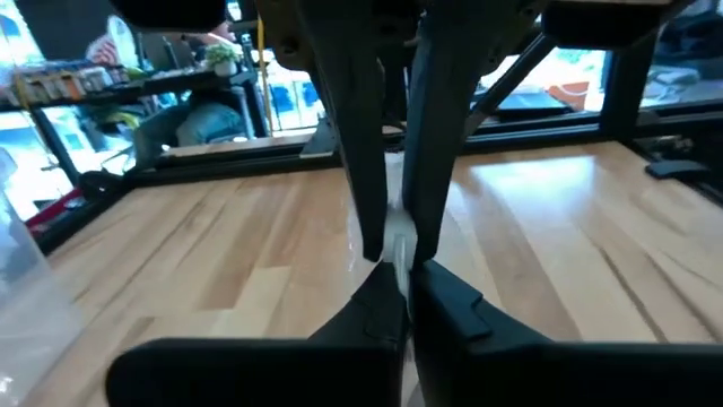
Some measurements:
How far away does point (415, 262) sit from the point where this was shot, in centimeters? Roughly 9.5 cm.
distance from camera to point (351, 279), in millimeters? That's 326 mm.
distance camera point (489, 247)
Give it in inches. Roughly 13.4 in.
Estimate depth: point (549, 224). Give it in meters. Approximately 0.356 m.
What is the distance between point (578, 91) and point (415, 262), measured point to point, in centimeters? approx 297.8 cm
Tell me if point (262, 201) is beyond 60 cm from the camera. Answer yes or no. no
